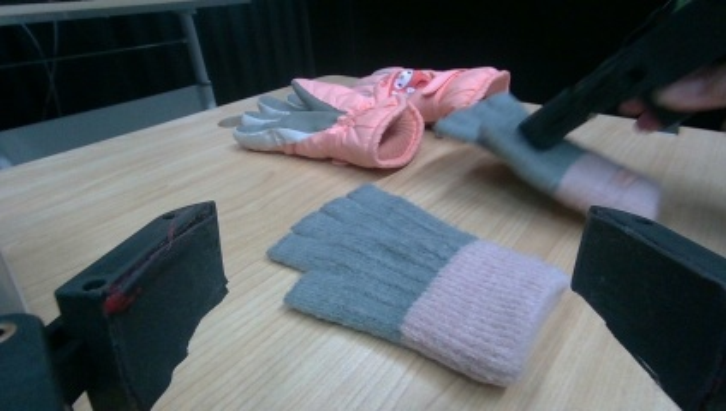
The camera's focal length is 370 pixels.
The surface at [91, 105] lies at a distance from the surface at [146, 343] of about 69.5 inches.
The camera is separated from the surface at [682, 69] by 7.5 inches.
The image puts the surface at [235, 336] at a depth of 7.2 inches.
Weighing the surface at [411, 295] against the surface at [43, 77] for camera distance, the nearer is the surface at [411, 295].
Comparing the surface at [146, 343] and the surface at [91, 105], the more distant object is the surface at [91, 105].
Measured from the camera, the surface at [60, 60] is 53.2 inches away.
